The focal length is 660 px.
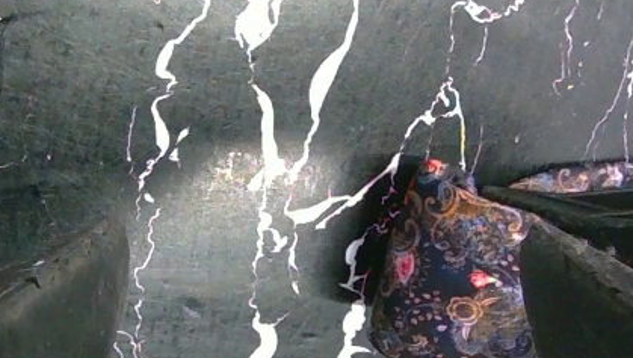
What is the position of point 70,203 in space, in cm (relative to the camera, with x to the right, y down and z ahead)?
(-6.6, 0.6, 17.6)

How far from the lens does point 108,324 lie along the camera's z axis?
139 mm

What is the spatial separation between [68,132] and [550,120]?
0.549 ft

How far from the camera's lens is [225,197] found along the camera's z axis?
194mm

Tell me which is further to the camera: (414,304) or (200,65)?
(414,304)

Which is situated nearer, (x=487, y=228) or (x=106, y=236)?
(x=106, y=236)

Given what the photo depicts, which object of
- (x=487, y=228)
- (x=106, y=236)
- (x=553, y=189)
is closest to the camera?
(x=106, y=236)

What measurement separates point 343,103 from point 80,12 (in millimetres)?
80

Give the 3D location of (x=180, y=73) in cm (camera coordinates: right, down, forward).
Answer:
(-3.7, -2.9, 17.7)

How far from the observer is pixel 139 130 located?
0.177 meters

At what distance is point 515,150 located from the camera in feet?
0.780

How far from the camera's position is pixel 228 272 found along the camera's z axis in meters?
0.203

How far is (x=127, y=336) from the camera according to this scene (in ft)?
0.640

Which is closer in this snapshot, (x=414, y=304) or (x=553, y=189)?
(x=414, y=304)

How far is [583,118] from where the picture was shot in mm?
248

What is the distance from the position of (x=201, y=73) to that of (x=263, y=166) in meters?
0.034

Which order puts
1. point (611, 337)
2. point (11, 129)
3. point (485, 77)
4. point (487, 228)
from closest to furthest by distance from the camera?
point (611, 337)
point (11, 129)
point (487, 228)
point (485, 77)

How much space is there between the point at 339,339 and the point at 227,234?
0.061 m

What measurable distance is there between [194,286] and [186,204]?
0.027 metres

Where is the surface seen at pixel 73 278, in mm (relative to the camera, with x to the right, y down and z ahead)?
(-44, 18, 119)

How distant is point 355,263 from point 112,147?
9.0 cm

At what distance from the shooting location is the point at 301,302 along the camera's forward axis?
218 mm

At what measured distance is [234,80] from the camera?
0.184 m
